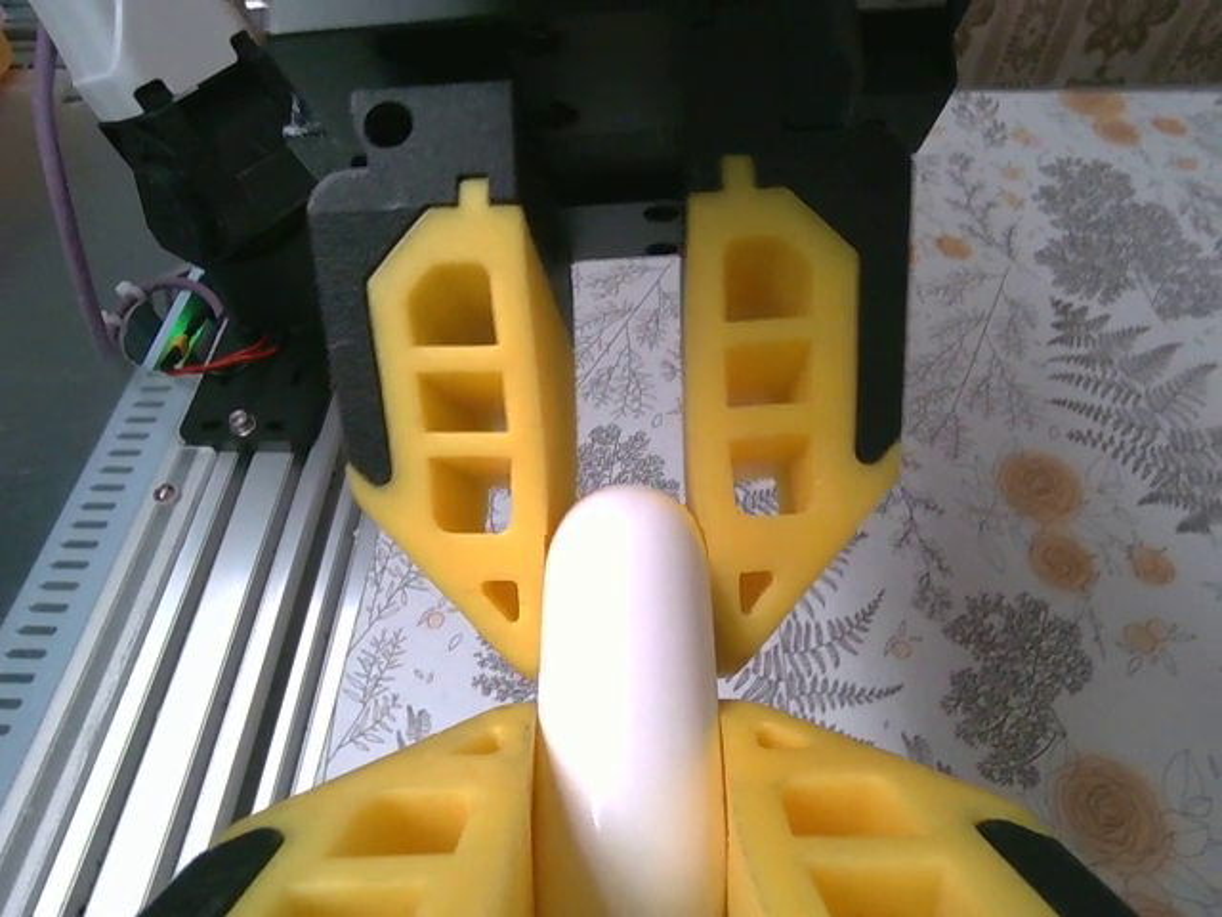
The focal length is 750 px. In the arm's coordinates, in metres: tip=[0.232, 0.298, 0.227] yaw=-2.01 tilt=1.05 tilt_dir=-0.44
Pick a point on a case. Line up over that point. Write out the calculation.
Case: at (627, 593)
Where the gripper would land: (626, 742)
Offset right in the image ≈ 0.000 m
Offset up in the image ≈ 0.012 m
Image right, in the arm's axes = (cos(yaw), sin(yaw)) = (cos(-2.01), sin(-2.01)) = (-0.425, -0.905)
Image up, in the arm's axes = (-sin(yaw), cos(yaw)) = (0.905, -0.425)
Move = offset right × image right + offset up × image up = 0.000 × (-0.425, -0.905) + 0.012 × (0.905, -0.425) = (0.011, -0.005) m
New position = tip + move = (0.232, 0.298) + (0.011, -0.005) = (0.243, 0.293) m
Distance to move = √(0.011² + (-0.005)²) = 0.012 m
Already lined up (within 0.02 m)? 0.012 < 0.02, so yes
